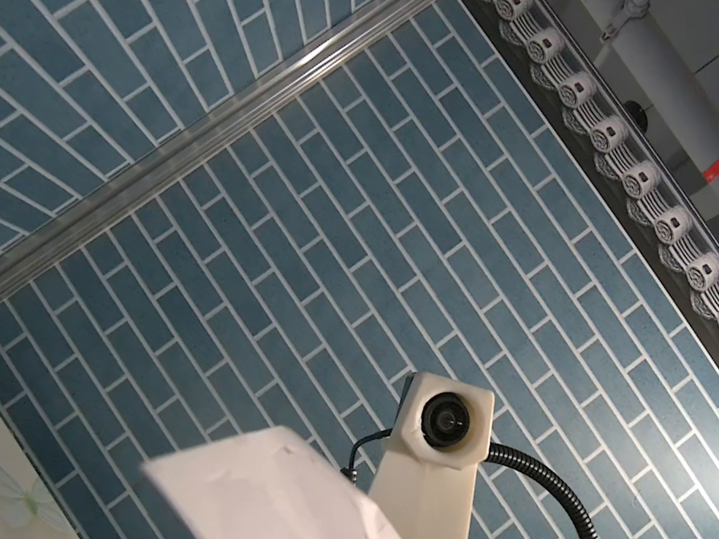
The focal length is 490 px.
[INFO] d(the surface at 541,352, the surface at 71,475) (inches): 26.5
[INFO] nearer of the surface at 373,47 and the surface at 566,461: surface at 566,461
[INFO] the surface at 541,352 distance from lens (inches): 27.6
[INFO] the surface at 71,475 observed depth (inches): 26.3
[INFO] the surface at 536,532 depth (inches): 25.0
